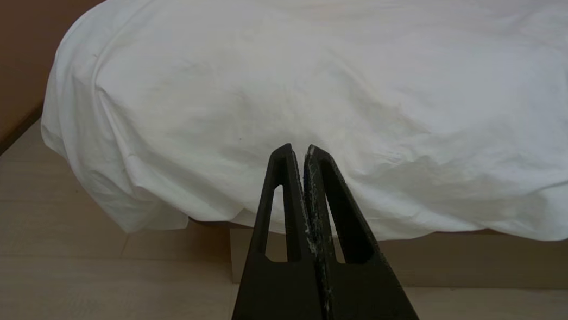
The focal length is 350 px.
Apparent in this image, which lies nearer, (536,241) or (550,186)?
(550,186)

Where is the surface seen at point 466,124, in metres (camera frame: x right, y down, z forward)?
(0.243, -0.047, 0.473)

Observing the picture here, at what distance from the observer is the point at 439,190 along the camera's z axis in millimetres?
496

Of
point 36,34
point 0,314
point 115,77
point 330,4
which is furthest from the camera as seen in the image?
point 36,34

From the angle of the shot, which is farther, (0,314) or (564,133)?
(0,314)

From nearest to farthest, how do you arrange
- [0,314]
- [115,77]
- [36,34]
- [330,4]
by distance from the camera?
1. [115,77]
2. [330,4]
3. [0,314]
4. [36,34]

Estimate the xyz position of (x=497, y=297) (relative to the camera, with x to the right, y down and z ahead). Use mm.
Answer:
(550, 355, 893)

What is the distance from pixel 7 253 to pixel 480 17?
4.049 feet

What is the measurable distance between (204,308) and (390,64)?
672 millimetres

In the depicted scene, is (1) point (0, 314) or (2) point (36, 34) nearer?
(1) point (0, 314)

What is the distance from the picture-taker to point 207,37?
19.23 inches

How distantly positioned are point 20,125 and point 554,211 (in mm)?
1656

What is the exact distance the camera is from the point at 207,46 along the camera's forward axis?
1.573 ft

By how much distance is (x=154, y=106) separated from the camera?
0.46 meters

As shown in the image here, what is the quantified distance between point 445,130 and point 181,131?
1.147 ft

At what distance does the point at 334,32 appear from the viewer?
523mm

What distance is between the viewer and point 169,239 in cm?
97.1

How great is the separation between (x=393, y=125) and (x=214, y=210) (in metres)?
0.29

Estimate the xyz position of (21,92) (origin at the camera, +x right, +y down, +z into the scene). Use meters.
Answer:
(-1.028, -0.264, 1.349)

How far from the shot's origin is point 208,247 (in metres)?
0.96

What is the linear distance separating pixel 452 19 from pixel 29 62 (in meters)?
1.54

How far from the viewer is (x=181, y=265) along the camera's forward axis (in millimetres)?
910

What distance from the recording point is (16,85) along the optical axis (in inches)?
52.02
